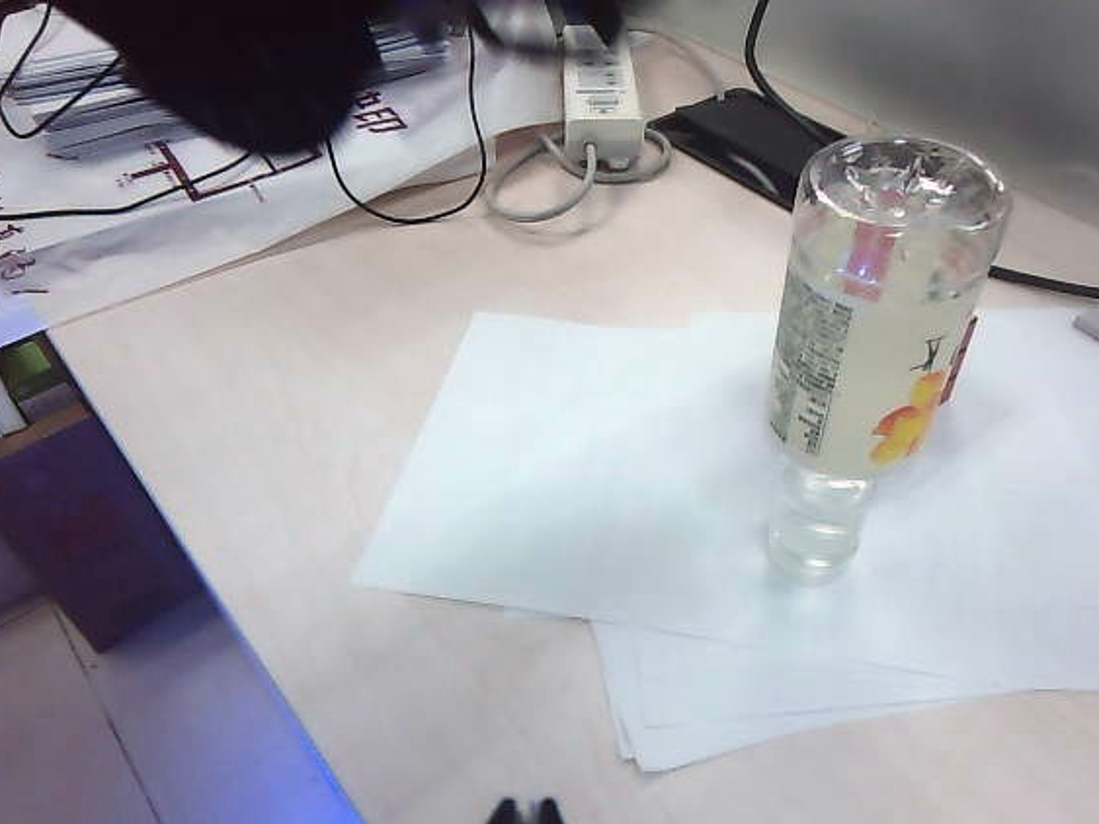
### Before I do anything, I need to know how wide the plastic bottle at column 873, row 330 is. Answer in a sentence.
That'd be about 0.063 m.

### How far is the paper at column 598, row 469 away from the power strip at column 606, row 90? Tell me briefly.
Just about 0.350 m.

### Tell me the distance from the camera to the paper at column 598, row 469. Tell me briefly.
Approximately 0.470 m.

